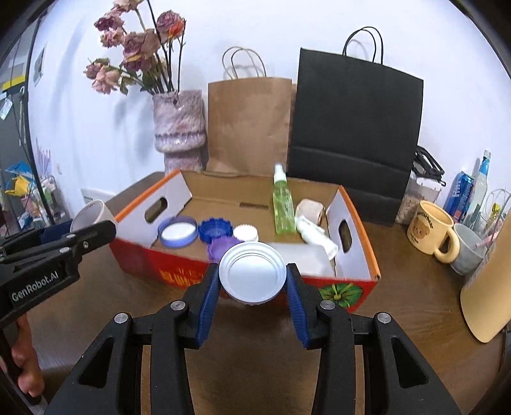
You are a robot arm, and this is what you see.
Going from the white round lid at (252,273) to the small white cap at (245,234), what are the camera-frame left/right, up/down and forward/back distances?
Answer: left 11mm, up 7mm and forward 179mm
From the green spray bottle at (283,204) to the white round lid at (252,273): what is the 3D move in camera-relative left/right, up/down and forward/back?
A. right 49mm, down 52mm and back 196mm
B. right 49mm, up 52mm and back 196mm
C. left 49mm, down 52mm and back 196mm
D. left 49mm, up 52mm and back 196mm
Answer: C
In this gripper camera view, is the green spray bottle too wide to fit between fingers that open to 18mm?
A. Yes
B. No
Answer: A
